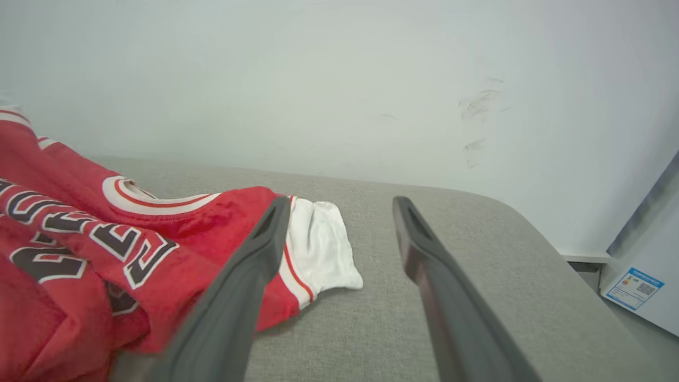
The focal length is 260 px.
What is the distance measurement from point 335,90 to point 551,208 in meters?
0.647

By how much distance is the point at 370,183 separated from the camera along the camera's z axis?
1.438ft

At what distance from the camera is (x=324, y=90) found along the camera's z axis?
0.556m

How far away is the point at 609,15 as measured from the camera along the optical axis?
461mm

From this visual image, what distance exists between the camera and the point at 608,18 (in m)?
0.464

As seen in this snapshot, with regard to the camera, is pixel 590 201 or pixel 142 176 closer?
pixel 142 176

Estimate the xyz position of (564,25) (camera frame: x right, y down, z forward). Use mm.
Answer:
(437, -315, 476)

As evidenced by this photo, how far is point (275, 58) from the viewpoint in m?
0.529

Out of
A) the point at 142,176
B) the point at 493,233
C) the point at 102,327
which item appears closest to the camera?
the point at 102,327

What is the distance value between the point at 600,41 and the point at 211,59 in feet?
2.594

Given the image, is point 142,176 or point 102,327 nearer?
point 102,327

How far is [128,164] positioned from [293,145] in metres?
0.319

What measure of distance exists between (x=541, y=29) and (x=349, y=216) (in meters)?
0.532

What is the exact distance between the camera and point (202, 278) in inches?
6.72

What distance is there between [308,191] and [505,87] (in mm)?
475

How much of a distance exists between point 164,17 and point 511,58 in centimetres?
69.9

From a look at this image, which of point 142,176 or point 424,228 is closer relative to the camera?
point 424,228

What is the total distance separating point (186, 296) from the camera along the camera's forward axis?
161mm

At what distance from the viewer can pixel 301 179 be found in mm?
427

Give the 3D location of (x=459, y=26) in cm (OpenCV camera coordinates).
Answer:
(23.1, -31.1, 48.7)

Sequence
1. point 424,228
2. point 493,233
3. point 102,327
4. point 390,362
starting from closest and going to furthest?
1. point 424,228
2. point 102,327
3. point 390,362
4. point 493,233

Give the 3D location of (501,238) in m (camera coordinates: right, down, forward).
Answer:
(0.215, 0.066, 0.337)

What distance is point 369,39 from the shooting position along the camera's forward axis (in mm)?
506
